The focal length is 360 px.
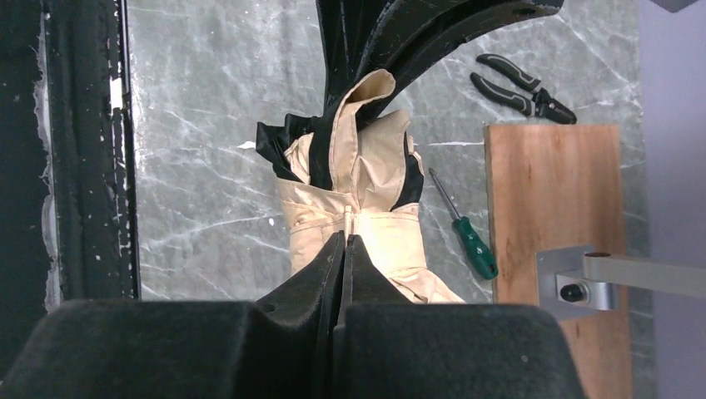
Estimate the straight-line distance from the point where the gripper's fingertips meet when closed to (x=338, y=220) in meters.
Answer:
0.012

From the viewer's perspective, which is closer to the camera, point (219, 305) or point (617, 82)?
point (219, 305)

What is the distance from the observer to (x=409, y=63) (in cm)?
15.8

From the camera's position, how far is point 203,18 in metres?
0.386

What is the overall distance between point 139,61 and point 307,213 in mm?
324

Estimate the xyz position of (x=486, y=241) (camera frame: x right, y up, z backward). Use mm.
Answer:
(168, -58, -478)

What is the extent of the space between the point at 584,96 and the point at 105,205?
631 mm

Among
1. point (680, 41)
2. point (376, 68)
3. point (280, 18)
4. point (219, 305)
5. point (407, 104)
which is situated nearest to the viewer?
point (219, 305)

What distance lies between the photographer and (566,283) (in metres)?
0.468

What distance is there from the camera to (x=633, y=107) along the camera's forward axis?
1.819 feet

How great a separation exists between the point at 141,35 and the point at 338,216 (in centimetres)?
35.1

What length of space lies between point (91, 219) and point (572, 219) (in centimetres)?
58.3

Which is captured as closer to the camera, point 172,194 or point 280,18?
point 172,194

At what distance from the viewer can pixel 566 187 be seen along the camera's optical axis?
501 mm

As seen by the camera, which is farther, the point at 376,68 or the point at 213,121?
the point at 213,121

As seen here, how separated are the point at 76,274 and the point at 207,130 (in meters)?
0.190

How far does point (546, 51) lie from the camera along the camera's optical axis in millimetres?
510

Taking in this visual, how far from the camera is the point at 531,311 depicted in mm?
35

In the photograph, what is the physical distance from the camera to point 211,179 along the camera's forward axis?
386mm

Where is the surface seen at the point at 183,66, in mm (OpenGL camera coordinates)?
(-187, 140, -380)

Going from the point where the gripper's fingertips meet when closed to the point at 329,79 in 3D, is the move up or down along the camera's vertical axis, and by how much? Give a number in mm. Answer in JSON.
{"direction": "up", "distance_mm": 81}

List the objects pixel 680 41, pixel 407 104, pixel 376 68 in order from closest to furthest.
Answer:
pixel 376 68 → pixel 407 104 → pixel 680 41

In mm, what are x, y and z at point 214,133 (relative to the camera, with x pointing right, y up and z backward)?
(-156, 69, -388)

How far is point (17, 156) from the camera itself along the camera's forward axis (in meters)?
0.335

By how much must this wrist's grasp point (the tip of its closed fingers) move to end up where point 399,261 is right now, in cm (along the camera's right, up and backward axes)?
(2.3, -1.0, -1.3)

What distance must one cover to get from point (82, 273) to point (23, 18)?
0.248 m

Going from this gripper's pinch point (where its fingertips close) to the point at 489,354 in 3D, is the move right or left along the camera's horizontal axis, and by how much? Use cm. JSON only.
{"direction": "right", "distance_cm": 1.7}
